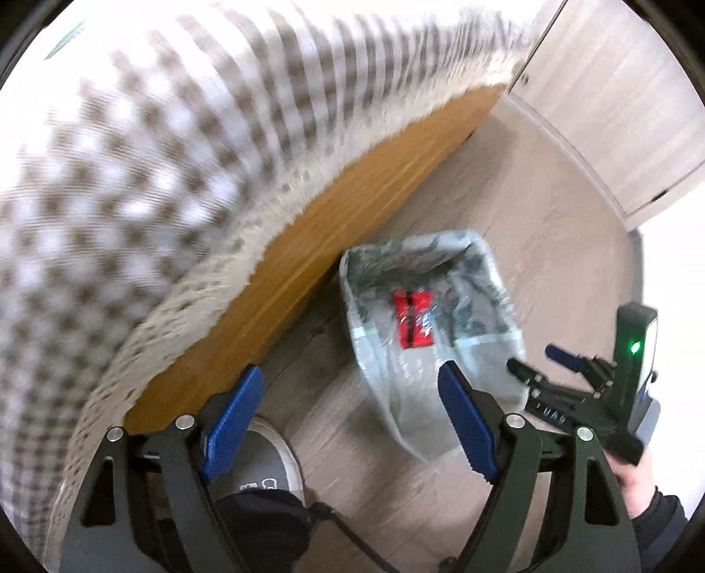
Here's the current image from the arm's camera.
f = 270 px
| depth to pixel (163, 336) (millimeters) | 87 |
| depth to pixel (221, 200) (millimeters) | 76 |
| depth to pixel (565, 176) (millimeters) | 723 |
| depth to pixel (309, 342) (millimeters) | 465 |
